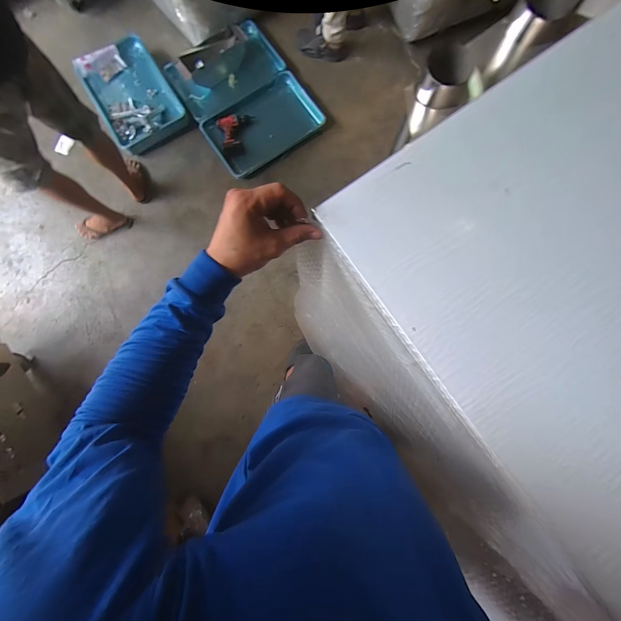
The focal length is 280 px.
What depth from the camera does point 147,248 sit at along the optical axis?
1434 mm

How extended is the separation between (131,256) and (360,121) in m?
1.509

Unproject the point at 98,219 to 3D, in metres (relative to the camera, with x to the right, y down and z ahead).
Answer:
(-1.043, -0.450, 1.370)

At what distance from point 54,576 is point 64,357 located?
1627mm

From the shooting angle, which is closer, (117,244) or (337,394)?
(337,394)

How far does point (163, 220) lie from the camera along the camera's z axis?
4.851 ft

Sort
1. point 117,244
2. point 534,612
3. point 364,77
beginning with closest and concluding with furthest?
1. point 534,612
2. point 117,244
3. point 364,77

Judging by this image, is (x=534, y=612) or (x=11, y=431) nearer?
(x=534, y=612)

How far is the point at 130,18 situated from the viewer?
1586 mm

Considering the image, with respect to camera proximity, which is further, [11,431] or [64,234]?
[64,234]

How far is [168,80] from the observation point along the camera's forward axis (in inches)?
58.25

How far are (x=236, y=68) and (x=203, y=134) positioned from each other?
0.441 meters

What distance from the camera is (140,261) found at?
142.3 cm

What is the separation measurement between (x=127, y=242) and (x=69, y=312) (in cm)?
43.4

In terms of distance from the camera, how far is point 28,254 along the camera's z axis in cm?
139.0

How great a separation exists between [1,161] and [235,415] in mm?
1262

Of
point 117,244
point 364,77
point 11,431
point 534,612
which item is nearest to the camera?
point 534,612

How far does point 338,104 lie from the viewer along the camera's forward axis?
1.649 metres

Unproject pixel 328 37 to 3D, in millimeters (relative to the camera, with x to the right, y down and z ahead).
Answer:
(96, -1451, 1479)

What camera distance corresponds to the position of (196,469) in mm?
1277

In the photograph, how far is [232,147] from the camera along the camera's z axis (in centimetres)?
142.5

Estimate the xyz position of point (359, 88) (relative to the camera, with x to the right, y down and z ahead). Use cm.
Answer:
(28.1, -127.6, 160.0)

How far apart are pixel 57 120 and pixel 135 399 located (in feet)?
3.935
